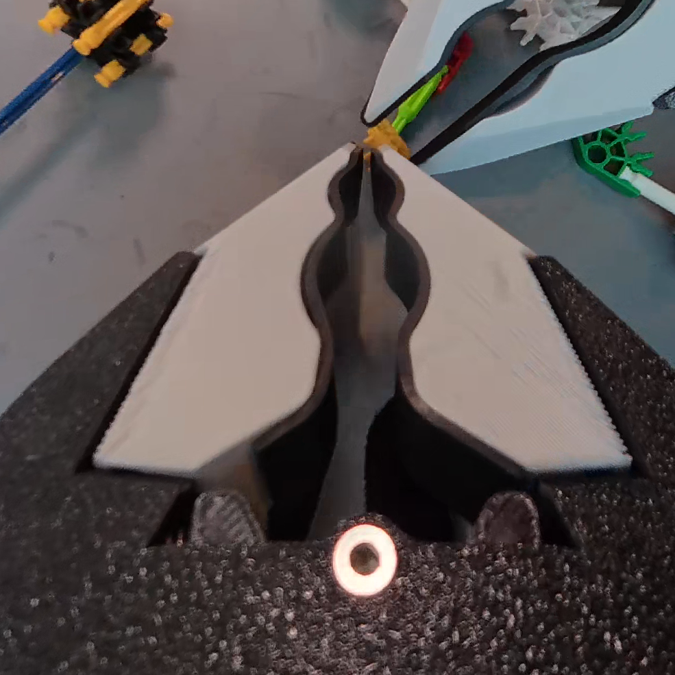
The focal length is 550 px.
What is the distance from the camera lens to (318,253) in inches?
3.84

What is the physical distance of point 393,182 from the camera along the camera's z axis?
11.5 cm

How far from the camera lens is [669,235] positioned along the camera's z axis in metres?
0.188

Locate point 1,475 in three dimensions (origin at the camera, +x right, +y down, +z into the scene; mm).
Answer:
(-38, 14, 71)

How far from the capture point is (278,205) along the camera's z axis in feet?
0.351

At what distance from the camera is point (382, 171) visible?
0.118 metres

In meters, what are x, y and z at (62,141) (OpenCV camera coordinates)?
(-0.068, -0.050, 0.134)

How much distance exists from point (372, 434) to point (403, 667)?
0.101 meters

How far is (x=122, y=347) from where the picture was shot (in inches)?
3.29

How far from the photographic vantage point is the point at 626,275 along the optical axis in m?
0.181

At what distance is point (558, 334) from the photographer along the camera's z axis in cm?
8.2

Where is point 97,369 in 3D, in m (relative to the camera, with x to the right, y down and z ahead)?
(-0.033, 0.003, 0.081)

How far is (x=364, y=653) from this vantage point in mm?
54
